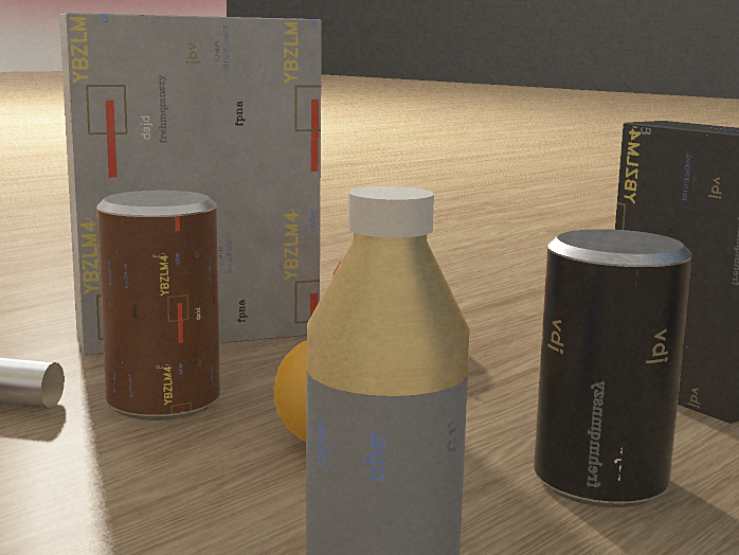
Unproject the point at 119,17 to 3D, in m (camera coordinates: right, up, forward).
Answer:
(-0.158, 0.164, 0.635)

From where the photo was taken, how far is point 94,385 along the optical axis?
62.1cm

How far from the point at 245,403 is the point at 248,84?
0.717 ft

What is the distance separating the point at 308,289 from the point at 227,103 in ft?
0.47

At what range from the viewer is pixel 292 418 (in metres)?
0.51

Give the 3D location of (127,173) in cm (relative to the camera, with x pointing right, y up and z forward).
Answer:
(-15.9, 6.8, 65.9)

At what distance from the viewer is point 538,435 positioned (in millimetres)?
490

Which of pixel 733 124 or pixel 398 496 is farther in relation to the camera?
pixel 733 124

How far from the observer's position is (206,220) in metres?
0.56

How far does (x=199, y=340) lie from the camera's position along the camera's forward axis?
564mm

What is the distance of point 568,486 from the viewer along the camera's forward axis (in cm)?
47.2

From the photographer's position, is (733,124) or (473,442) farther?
(733,124)

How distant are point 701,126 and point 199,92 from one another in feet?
1.04

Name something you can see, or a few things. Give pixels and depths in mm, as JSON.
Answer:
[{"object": "bottle", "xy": [385, 413], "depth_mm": 340}, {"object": "can", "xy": [611, 364], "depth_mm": 451}, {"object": "box", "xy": [728, 244], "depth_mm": 562}]

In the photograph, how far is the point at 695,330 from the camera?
23.16 inches

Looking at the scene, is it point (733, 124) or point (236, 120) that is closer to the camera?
point (236, 120)

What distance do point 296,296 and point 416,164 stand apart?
1.02 meters

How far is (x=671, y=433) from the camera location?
473 mm
